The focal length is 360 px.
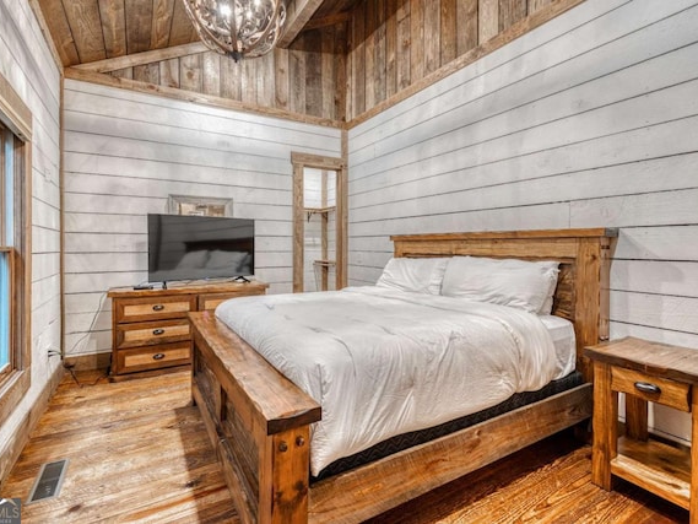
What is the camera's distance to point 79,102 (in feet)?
10.4

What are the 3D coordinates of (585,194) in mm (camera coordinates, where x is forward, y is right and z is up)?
(2306, 1456, 416)

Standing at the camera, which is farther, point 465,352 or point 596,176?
point 596,176

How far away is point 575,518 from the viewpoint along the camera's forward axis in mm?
1548

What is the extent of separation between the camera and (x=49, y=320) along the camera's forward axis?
2.69m

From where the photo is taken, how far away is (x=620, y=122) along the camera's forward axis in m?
2.14

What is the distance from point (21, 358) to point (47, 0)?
2.25 metres

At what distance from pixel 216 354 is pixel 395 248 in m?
2.37

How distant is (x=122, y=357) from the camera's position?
296cm

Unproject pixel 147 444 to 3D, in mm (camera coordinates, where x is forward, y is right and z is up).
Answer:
(2020, -1142, -1036)

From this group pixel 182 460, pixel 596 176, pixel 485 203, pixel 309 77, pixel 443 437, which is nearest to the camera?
pixel 443 437

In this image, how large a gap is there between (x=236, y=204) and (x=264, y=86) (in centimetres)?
141

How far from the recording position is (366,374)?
1310 mm

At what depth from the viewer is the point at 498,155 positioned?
2.82 meters

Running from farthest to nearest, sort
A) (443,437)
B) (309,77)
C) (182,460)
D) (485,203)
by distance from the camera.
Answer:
1. (309,77)
2. (485,203)
3. (182,460)
4. (443,437)

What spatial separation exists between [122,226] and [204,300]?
1082 millimetres

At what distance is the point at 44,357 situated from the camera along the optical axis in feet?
8.20

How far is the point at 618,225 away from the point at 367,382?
1.82 m

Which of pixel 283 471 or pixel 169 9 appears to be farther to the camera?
pixel 169 9

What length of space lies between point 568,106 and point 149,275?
3.50 metres

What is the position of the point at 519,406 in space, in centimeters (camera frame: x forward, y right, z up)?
(186, 85, -72)

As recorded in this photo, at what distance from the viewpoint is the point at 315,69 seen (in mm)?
4498
